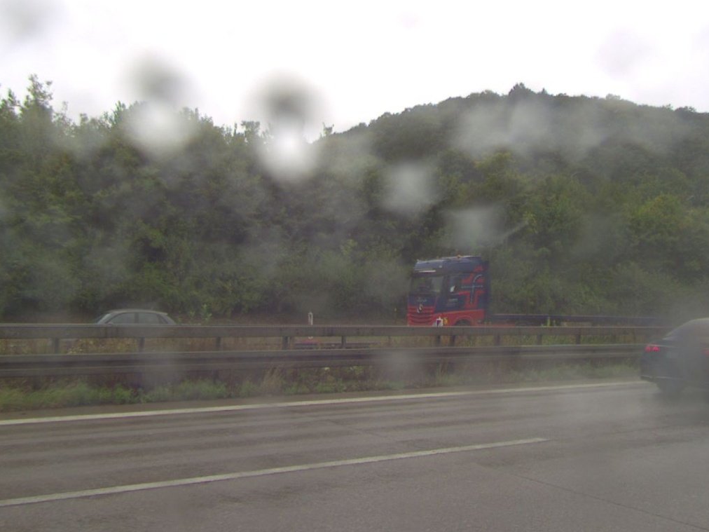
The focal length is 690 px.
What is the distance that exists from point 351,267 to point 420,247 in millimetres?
6597

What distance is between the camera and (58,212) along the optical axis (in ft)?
113

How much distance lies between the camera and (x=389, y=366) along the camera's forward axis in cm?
1314

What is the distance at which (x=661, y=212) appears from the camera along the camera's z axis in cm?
6309

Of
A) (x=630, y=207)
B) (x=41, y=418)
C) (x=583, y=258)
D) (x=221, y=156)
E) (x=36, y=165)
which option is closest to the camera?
(x=41, y=418)

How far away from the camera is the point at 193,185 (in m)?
39.8

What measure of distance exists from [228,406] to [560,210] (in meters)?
48.4

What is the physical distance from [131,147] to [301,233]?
1243cm

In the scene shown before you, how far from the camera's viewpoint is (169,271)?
37.0m

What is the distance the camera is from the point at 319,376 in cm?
1399

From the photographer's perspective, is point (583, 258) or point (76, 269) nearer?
point (76, 269)

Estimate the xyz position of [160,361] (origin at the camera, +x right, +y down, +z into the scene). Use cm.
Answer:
(-311, 146, 1076)

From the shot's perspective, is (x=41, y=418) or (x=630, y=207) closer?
(x=41, y=418)

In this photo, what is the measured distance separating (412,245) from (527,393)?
37.6 m

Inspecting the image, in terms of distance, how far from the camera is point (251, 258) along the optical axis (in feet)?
131

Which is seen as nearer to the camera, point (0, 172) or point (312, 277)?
point (0, 172)

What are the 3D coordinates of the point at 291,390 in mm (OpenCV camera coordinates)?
(-1087, 2015, 11498)

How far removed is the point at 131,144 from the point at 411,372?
29.8 m

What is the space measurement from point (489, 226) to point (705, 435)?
46.5 m

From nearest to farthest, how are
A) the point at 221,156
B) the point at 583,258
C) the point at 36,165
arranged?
the point at 36,165
the point at 221,156
the point at 583,258

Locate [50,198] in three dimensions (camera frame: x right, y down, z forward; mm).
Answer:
(-15983, -3436, 35309)

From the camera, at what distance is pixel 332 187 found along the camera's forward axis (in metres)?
46.7

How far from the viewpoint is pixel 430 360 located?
46.6ft
